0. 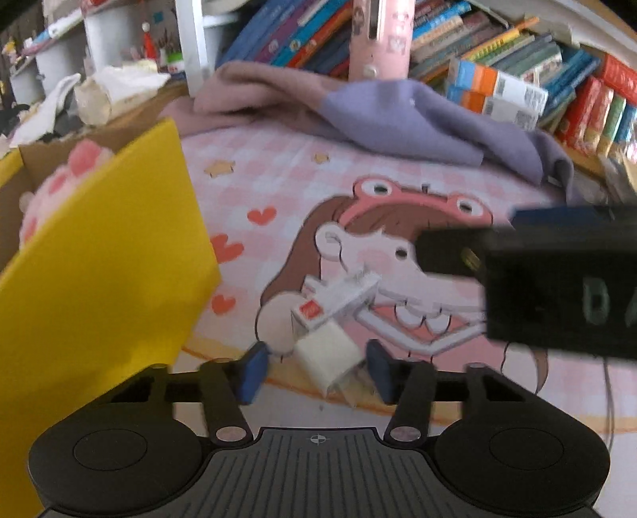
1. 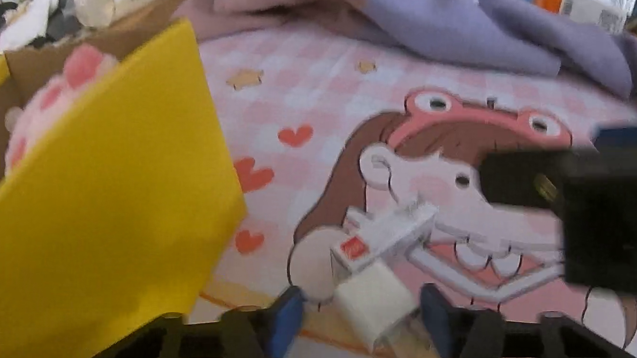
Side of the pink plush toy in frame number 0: left.
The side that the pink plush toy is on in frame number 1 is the left.
